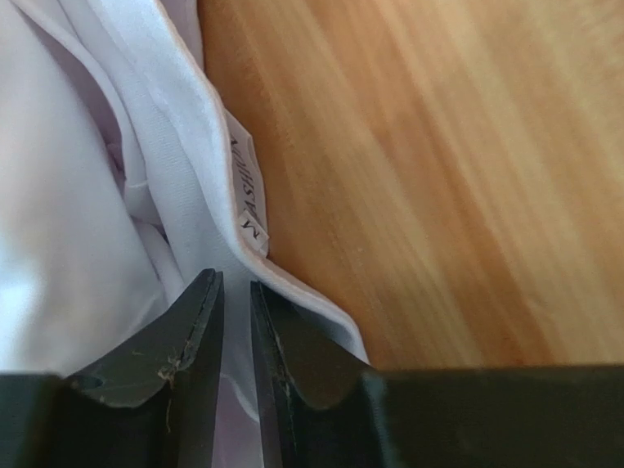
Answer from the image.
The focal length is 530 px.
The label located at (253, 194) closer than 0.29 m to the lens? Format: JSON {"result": true}
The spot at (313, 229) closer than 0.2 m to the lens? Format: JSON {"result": true}
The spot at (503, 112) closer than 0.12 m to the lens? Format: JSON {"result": true}
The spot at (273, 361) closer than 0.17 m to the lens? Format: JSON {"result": true}
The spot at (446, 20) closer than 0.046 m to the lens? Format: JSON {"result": false}
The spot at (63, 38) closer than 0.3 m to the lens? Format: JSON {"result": true}
